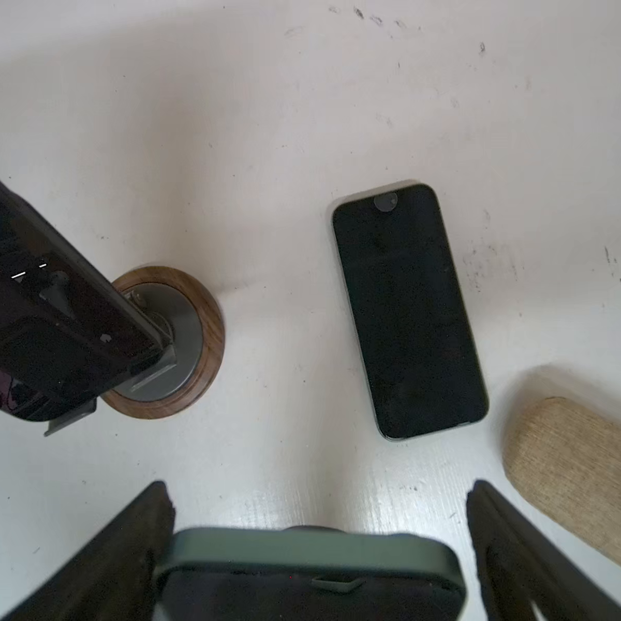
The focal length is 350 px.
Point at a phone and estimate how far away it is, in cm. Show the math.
Pixel: (403, 290)
Edge pixels: (355, 324), (462, 299)
Apparent span = √((462 − 355)² + (324 − 299)²) = 110 px
Physical span ≈ 6.9 cm
Distance from the camera = focal length × physical span / apparent span = 350 × 6.9 / 110 = 22.0 cm
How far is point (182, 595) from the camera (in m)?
0.074
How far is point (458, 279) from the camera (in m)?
0.221
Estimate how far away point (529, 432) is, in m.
0.190
